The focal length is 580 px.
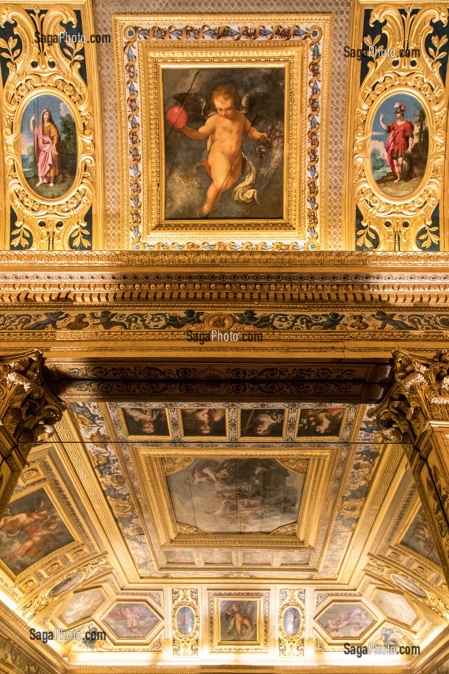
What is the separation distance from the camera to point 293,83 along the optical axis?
7.99 metres

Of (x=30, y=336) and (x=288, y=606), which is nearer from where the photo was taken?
(x=30, y=336)

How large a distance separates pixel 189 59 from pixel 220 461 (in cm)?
634

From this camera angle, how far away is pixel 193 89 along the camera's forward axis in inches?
316

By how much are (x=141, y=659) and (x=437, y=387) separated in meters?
10.6

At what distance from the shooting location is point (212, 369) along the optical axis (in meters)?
7.19

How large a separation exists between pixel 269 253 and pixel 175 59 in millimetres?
2909

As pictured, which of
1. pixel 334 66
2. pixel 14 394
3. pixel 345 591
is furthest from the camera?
pixel 345 591

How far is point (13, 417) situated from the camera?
20.9 ft

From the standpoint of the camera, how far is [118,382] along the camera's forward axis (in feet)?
24.1

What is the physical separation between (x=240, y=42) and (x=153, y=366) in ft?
14.6

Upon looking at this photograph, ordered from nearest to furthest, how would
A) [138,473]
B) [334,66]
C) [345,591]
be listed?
[334,66]
[138,473]
[345,591]

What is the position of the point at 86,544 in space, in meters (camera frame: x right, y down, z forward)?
(-2.67, 4.03, 11.36)

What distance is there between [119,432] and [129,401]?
208cm

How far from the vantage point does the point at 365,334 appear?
7336mm

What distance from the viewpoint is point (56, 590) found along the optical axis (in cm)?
1162

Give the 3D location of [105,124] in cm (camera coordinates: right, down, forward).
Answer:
(-167, -297, 818)

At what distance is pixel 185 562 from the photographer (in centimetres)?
1230

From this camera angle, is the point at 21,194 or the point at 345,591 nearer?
the point at 21,194

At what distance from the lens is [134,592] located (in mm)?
12891

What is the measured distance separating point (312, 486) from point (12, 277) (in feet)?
20.2

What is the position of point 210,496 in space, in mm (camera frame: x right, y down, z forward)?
(-256, 2925, 10719)

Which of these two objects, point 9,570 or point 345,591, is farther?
point 345,591
